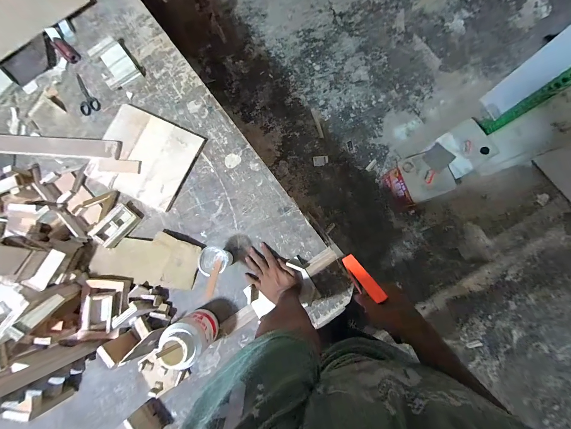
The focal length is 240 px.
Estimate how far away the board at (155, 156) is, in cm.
70.4
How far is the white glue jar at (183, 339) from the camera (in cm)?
56.7
